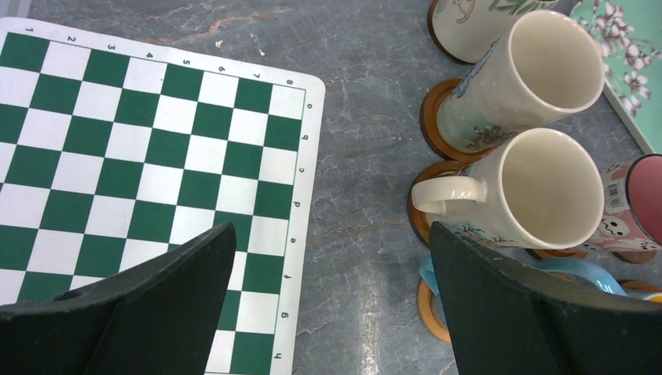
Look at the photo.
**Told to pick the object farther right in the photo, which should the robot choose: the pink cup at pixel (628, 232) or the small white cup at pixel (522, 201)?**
the pink cup

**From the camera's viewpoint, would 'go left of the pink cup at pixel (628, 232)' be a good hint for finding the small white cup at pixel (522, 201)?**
yes

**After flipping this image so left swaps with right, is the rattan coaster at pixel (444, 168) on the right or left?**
left

